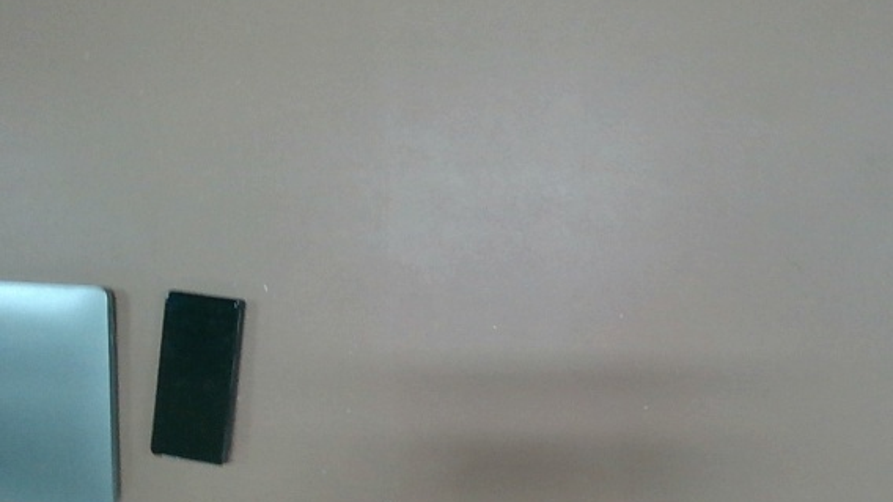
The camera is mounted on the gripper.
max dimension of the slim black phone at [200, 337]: 6 inches.
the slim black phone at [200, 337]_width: 3 inches.
